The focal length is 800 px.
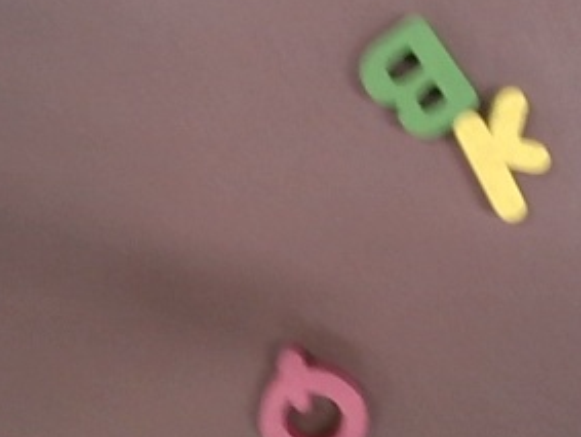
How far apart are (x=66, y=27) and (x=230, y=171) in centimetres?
6.5

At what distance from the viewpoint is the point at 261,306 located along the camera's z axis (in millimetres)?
247

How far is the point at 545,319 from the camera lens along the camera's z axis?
0.239 metres

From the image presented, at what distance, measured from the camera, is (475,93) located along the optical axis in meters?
0.222

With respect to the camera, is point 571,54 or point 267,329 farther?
point 267,329

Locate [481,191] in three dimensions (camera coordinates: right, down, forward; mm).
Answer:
(56, -8, 234)

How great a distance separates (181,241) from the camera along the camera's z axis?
0.245 m

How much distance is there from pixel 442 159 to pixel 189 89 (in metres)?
0.077

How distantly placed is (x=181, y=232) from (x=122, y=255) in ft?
0.066

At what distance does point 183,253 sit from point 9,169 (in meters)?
0.059

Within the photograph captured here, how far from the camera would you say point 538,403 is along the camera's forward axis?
0.245 metres

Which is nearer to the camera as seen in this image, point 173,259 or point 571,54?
point 571,54

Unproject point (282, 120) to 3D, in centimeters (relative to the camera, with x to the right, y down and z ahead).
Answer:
(-0.2, -2.9, 23.5)

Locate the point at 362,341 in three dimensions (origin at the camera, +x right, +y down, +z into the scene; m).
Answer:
(0.022, 0.038, 0.246)

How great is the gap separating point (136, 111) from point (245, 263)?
2.21 inches

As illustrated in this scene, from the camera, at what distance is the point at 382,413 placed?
250 millimetres

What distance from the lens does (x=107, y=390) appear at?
25.6 centimetres

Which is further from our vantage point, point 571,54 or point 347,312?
point 347,312

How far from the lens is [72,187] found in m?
0.245

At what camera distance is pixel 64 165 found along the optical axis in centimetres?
24.4

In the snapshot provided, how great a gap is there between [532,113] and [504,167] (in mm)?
19
